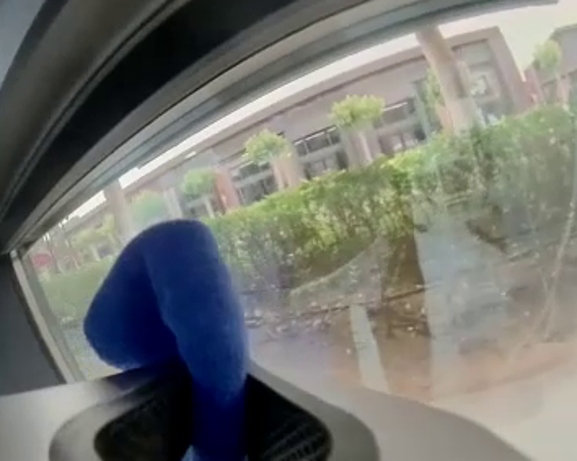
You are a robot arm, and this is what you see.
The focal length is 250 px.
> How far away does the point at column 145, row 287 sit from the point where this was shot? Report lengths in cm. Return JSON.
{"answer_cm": 9.1}
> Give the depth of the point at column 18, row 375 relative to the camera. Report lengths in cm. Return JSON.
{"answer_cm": 16.4}
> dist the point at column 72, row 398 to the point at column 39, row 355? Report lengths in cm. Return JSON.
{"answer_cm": 32.3}
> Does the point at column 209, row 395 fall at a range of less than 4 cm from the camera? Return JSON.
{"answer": false}
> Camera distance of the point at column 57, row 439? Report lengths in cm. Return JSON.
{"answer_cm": 3.0}
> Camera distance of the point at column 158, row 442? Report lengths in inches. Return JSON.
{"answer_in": 2.4}
